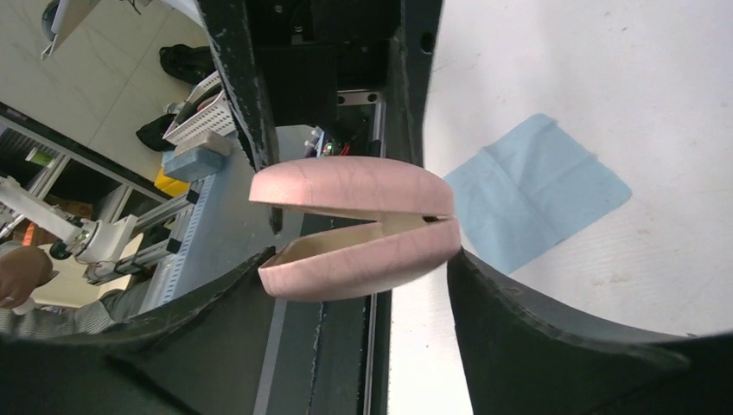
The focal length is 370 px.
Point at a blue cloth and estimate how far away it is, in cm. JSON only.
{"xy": [535, 188], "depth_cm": 35.5}
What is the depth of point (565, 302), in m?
0.293
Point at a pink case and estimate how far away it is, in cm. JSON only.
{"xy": [347, 263], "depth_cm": 9.9}
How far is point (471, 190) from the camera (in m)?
0.398
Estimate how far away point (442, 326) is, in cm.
34.6
